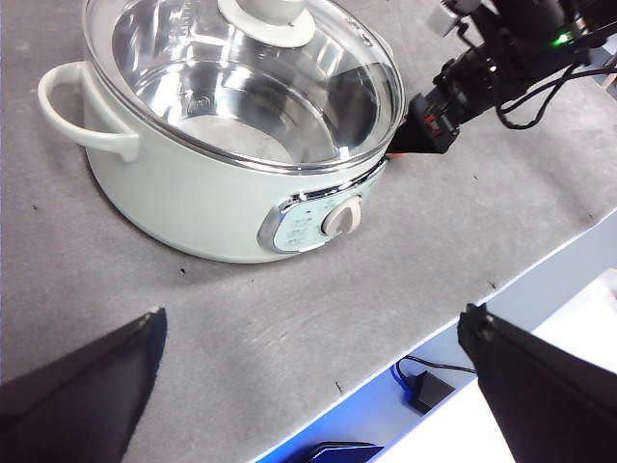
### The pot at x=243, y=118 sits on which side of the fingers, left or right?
It's left for the pot.

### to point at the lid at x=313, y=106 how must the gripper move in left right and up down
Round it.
Shift it 0 centimetres to the left and 4 centimetres up.

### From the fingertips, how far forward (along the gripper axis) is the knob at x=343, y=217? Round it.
Still 20 centimetres.

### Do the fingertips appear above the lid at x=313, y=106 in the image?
No.

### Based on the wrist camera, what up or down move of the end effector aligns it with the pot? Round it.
Shift 2 centimetres up to line up.

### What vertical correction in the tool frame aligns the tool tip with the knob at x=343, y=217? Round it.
For the arm to point straight at the knob at x=343, y=217, its up/down shift in the gripper's own frame is 3 centimetres down.

